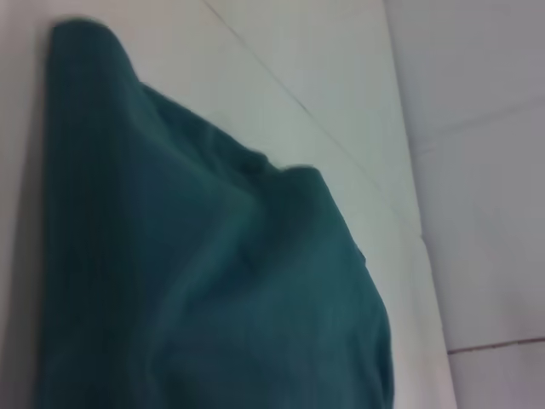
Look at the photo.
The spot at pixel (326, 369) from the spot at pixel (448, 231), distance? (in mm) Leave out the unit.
654
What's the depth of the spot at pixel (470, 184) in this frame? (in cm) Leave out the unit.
87.7
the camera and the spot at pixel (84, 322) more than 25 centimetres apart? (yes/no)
no
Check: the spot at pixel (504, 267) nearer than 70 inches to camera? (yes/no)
yes
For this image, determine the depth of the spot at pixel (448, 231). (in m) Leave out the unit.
0.875
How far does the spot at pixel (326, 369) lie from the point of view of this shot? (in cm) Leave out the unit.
28.2
